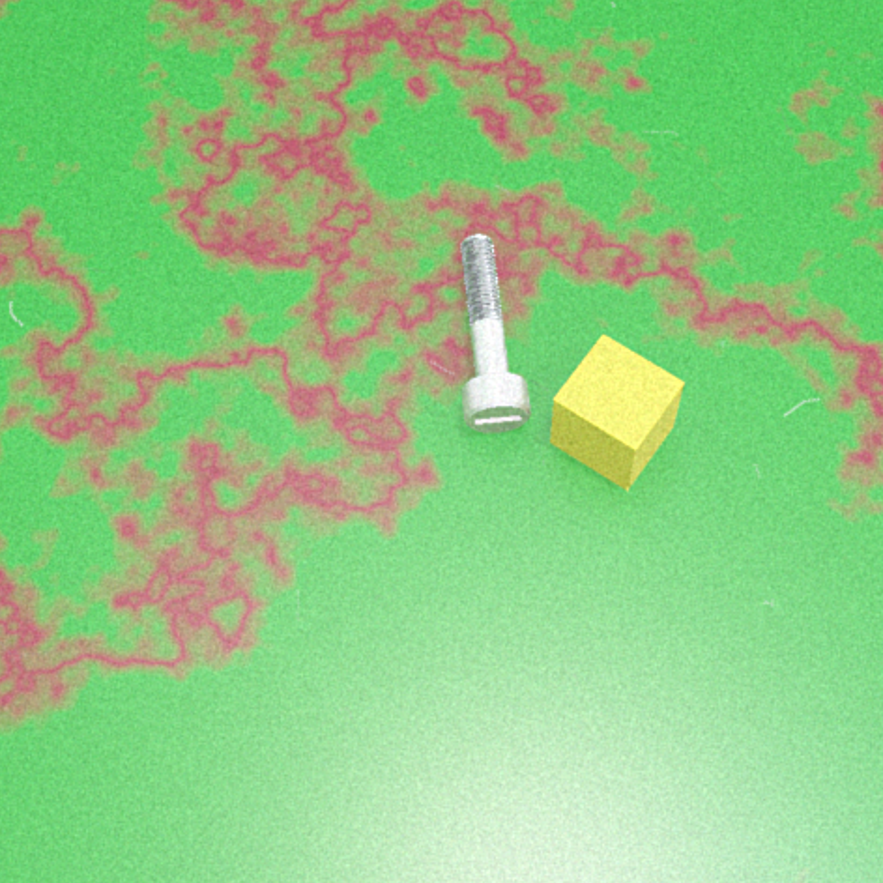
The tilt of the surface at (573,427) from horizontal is 90 degrees.
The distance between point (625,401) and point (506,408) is 3.4 cm.
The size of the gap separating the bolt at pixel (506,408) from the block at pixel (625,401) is 0.7 cm.
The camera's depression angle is 64 degrees.
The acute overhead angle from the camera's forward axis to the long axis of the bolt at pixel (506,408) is 2 degrees.
